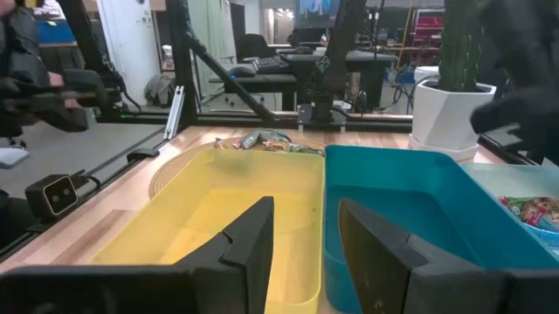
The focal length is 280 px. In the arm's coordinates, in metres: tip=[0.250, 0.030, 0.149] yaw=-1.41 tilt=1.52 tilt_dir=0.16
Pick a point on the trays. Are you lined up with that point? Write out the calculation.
Trays: at (300, 231)
Spot straight below the gripper: below the picture
Error right in the picture ≈ 0.022 m
Error up in the picture ≈ 0.209 m
Picture right, in the arm's axes = (cos(yaw), sin(yaw)) = (cos(-1.41), sin(-1.41)) = (0.160, -0.987)
Picture up, in the arm's axes = (-sin(yaw), cos(yaw)) = (0.987, 0.160)
Move = error right * picture right + error up * picture up = 0.022 * (0.160, -0.987) + 0.209 * (0.987, 0.160) = (0.210, 0.012) m
Goal = tip + move = (0.250, 0.030) + (0.210, 0.012) = (0.460, 0.042) m
Length of the move = sqrt(0.210^2 + 0.012^2) = 0.210 m
Lined up (within 0.02 m)? 0.210 >= 0.02, so no
